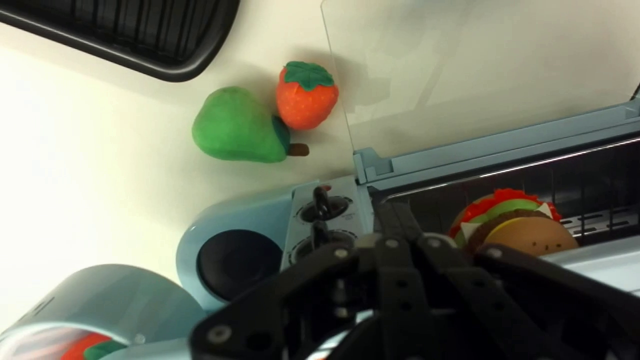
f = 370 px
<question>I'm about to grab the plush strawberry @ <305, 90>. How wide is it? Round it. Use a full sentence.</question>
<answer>The plush strawberry @ <305, 90> has a width of 5 centimetres.</answer>
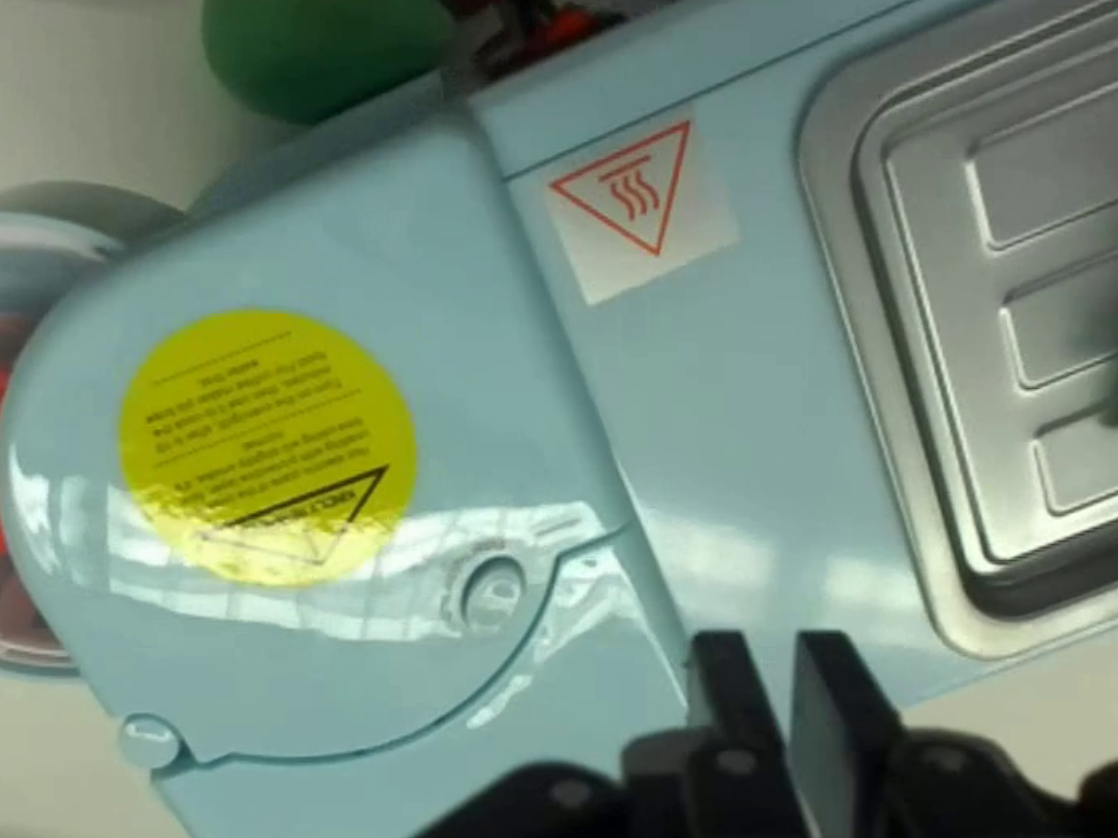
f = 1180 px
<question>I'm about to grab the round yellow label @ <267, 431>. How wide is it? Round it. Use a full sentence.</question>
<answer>The round yellow label @ <267, 431> has a width of 6 centimetres.</answer>
